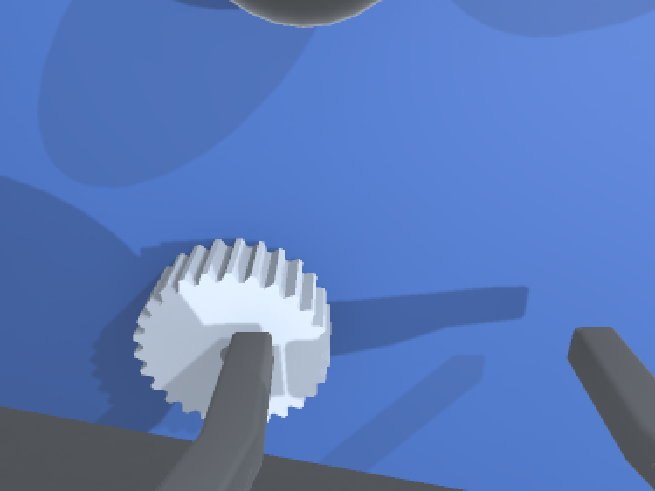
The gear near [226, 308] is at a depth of 12.1 cm.
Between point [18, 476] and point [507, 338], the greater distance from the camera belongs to point [18, 476].
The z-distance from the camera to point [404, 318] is 14.2 cm.
